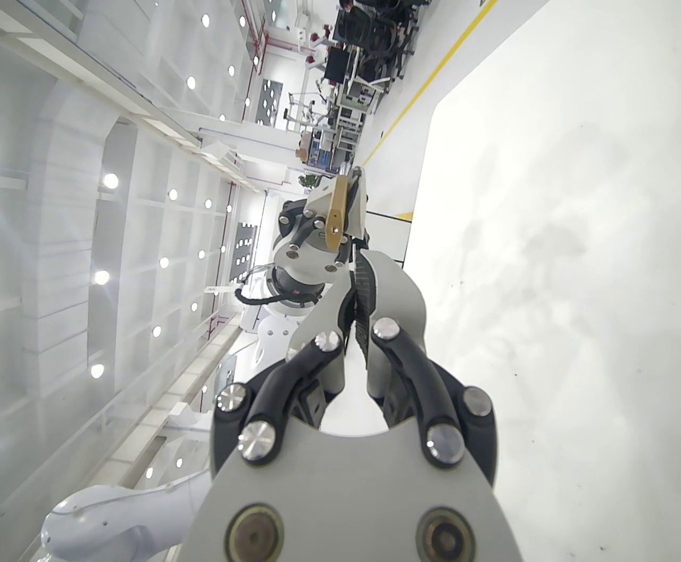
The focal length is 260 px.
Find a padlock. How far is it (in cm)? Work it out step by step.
Pixel: (336, 213)
Opposite edges: (331, 250), (340, 175)
Apparent size = sqrt((340 - 331)**2 + (250 - 175)**2) = 76 px
Physical size ~ 5.4 cm
Distance = focal length * physical size / apparent size = 260 * 5.4 / 76 = 18.5 cm
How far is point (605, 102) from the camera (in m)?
0.192
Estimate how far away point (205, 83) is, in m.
4.266
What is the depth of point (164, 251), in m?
4.242
